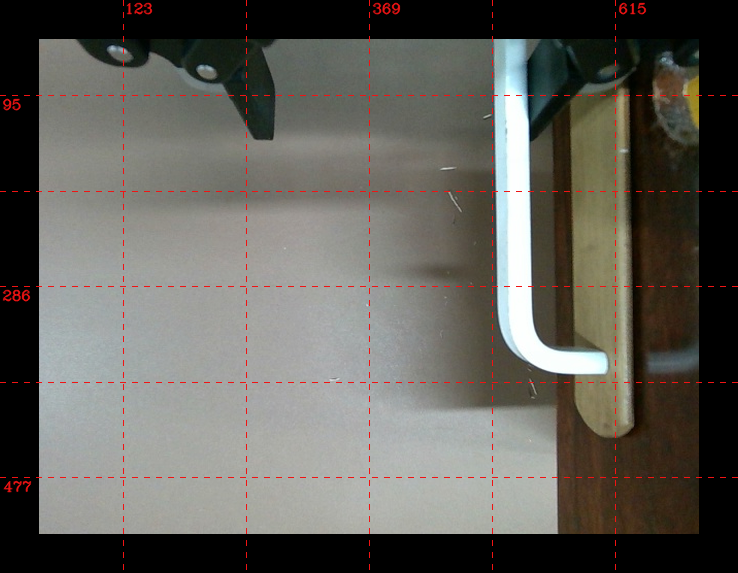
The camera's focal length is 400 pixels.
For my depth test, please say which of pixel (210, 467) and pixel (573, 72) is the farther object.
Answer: Pixel (210, 467).
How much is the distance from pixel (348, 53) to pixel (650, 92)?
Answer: 214 mm.
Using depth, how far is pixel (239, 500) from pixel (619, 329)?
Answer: 255 mm.
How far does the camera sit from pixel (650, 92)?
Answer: 123 mm.
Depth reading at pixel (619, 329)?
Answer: 131 mm.
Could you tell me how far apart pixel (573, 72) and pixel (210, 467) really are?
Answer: 292 mm.
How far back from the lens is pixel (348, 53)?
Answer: 282 mm.
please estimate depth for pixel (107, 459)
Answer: 265 mm.
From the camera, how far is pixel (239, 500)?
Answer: 268 mm.
